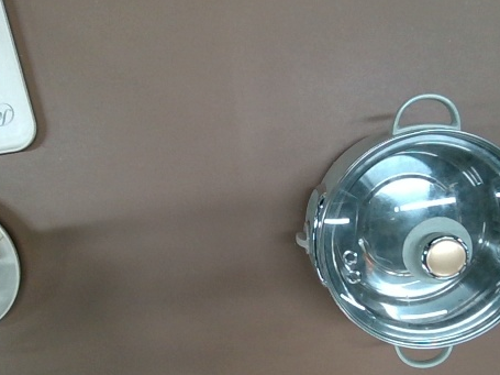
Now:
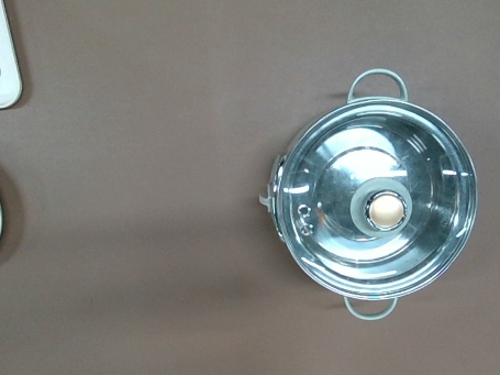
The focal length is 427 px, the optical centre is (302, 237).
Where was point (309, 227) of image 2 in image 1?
[356, 274]
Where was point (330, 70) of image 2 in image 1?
[366, 92]
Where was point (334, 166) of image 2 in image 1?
[376, 198]
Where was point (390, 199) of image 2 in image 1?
[450, 245]
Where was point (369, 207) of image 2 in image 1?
[427, 254]
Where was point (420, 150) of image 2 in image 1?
[476, 183]
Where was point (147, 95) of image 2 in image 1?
[168, 128]
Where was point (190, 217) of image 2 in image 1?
[219, 256]
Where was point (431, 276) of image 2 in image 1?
[490, 321]
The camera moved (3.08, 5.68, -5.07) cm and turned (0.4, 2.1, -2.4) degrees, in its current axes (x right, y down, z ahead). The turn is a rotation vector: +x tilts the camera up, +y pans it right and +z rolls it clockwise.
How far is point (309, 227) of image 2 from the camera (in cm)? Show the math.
Same point in image 1: (356, 274)
Lens distortion: small
Without the rotation = (356, 274) rotated by (-0.4, -2.1, 2.4) degrees = (339, 279)
Parallax in y = 279 - 227 = 52 px
Pixels from centre = 279 - 237 = 42 px
Depth = (focal length × move down - pixels from centre × move ahead) / parallax = (427 × 5.68 - 42 × (-5.07)) / 52 = (2425.36 - (-212.94)) / 52 = 2638.3 / 52 = 50.7 cm
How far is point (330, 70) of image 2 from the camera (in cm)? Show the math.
Same point in image 1: (366, 92)
Lens distortion: small
Without the rotation = (366, 92) rotated by (-0.4, -2.1, 2.4) degrees = (356, 98)
Parallax in y = 98 - 70 = 28 px
Pixels from centre = 98 - 237 = -139 px
Depth = (focal length × move down - pixels from centre × move ahead) / parallax = (427 × 5.68 - (-139) × (-5.07)) / 28 = (2425.36 - 704.73) / 28 = 1720.63 / 28 = 61.5 cm
